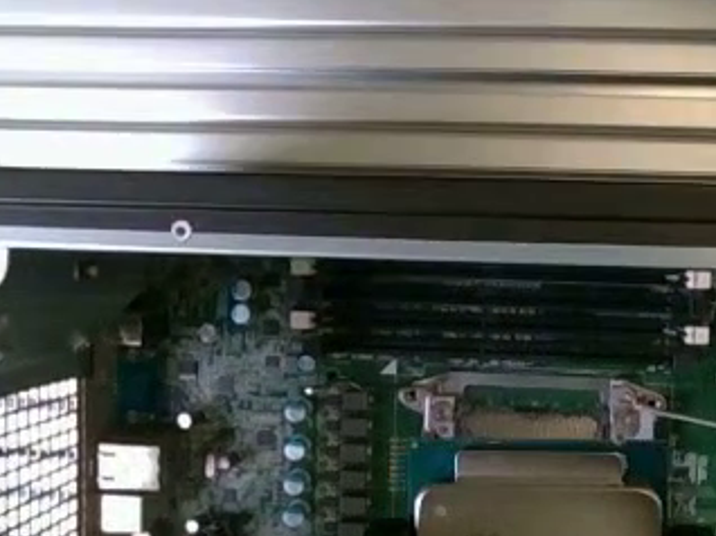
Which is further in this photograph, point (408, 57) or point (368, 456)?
point (408, 57)

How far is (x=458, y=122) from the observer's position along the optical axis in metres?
0.370

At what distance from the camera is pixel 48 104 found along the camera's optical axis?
1.299 feet

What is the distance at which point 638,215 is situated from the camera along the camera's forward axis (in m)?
0.185

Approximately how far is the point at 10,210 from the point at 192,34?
0.634 ft

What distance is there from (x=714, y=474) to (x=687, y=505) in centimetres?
1.6

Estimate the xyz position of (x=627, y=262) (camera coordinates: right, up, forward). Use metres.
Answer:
(0.058, 0.001, 0.187)

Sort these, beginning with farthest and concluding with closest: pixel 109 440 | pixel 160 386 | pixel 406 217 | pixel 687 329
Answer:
1. pixel 160 386
2. pixel 109 440
3. pixel 687 329
4. pixel 406 217

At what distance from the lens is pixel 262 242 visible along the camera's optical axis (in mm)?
204

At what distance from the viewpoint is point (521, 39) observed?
0.365 m

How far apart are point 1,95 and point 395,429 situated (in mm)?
220

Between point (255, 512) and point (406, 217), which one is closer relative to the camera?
point (406, 217)

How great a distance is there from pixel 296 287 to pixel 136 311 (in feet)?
0.198

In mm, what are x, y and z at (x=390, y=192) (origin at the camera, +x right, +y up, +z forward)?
(8, 17, 197)

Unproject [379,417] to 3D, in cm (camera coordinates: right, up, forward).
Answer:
(0.9, -5.9, 35.1)

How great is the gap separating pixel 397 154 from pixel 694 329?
0.464 ft

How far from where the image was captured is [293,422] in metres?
0.358

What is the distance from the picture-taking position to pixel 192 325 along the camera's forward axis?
36.7 cm

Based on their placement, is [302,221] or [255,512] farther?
[255,512]

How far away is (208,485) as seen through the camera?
1.200 ft

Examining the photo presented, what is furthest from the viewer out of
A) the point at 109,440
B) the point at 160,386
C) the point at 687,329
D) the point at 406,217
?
the point at 160,386

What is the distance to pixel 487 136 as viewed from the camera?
0.367 metres
